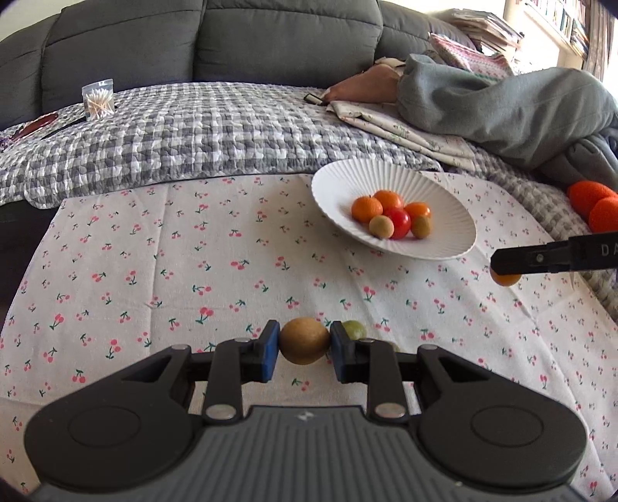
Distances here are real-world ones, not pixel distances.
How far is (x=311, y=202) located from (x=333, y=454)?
34.7cm

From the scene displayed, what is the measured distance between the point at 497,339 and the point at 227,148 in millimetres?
422

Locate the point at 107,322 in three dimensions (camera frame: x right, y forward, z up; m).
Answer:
(-0.175, 0.208, -0.056)

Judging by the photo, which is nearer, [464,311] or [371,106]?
[464,311]

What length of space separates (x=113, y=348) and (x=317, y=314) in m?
0.180

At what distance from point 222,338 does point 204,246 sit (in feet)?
0.370

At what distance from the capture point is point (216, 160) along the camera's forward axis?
0.379m

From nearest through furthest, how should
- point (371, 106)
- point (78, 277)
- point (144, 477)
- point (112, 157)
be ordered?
point (144, 477)
point (78, 277)
point (112, 157)
point (371, 106)

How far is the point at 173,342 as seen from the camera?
210mm

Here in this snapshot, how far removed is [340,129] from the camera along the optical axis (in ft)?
1.530

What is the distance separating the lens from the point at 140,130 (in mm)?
360

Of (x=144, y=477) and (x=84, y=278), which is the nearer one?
(x=144, y=477)

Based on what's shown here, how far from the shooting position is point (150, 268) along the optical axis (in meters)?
0.261

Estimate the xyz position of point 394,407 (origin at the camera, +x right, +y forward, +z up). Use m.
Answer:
(0.021, 0.060, -0.036)

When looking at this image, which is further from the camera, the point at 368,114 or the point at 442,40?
the point at 442,40

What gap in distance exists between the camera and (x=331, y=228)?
0.337 m

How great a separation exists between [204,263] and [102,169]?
24.4cm

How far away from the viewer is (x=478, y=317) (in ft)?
0.858

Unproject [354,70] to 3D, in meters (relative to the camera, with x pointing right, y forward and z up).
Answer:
(0.157, 0.761, 0.597)

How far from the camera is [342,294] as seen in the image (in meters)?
0.267

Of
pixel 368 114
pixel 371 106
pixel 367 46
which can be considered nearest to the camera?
pixel 368 114

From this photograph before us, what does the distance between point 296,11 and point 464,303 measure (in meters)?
0.930

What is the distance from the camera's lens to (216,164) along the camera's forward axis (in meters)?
0.379
